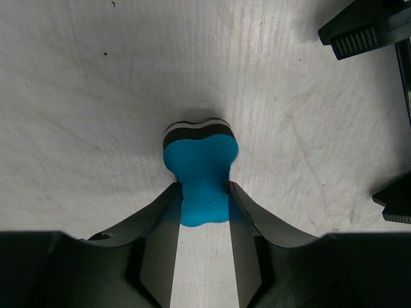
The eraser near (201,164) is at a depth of 5.2 inches.
